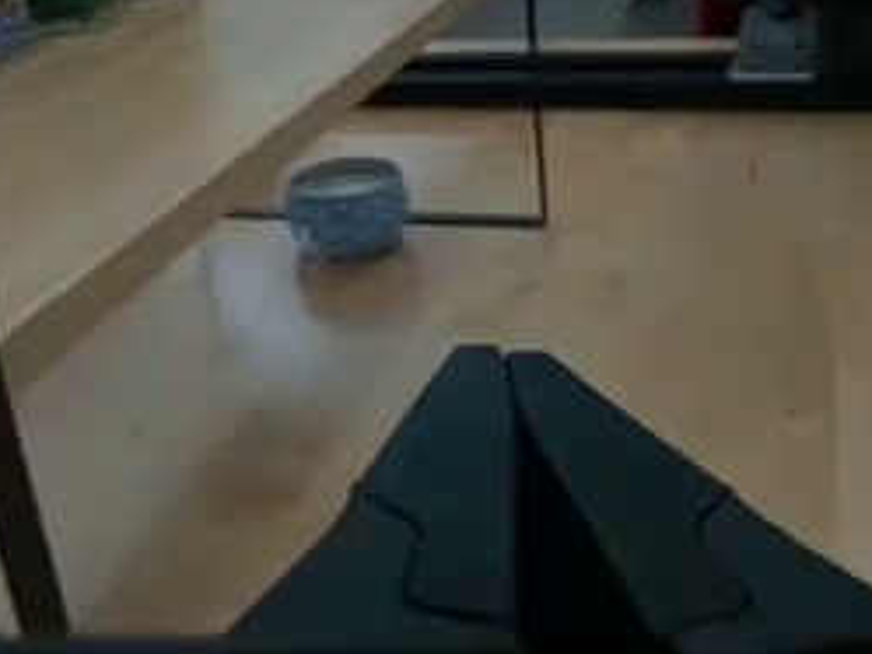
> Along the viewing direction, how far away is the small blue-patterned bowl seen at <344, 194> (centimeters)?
It's about 56.9cm away.
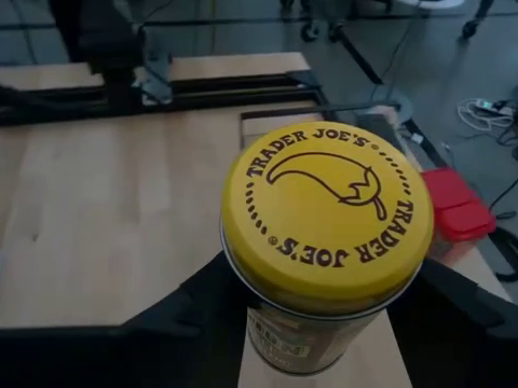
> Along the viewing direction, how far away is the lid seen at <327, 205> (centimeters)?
It's about 7.5cm away.
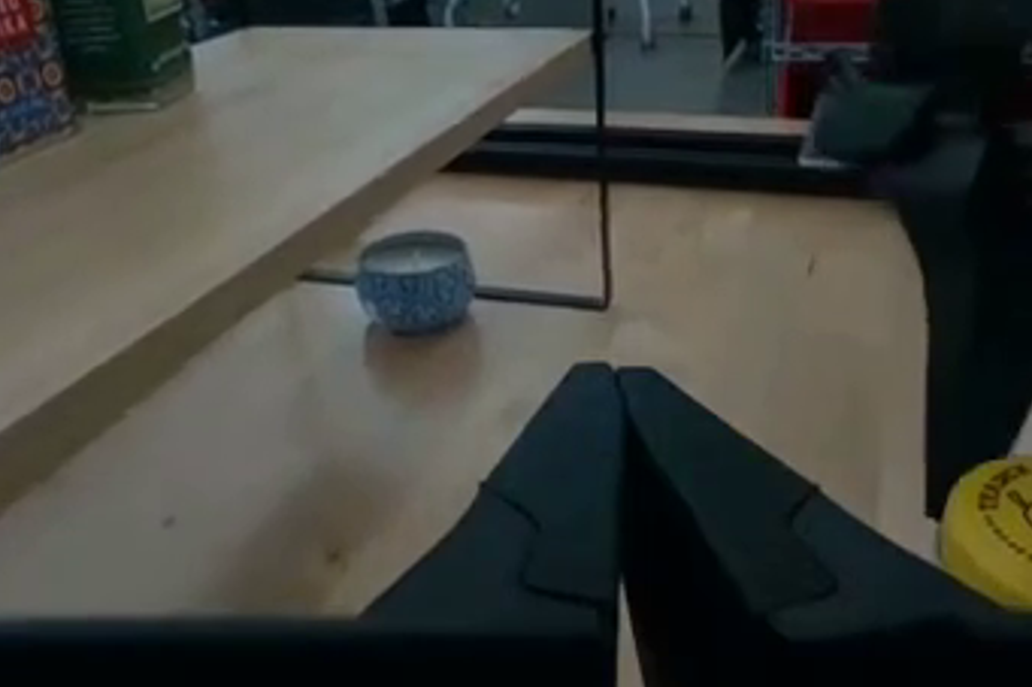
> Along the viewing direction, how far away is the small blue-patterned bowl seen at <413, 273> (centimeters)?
It's about 50.4cm away.
